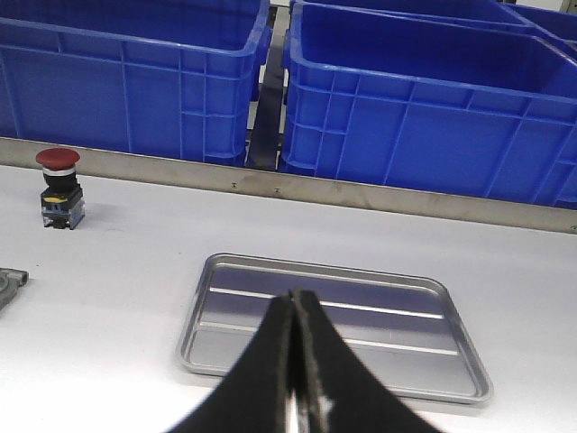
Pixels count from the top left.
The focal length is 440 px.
the tray seen at (x=399, y=322) lateral offset from jaws (cm) = right: 10
sensor-to-tray seen at (x=399, y=322) distance (cm) = 40
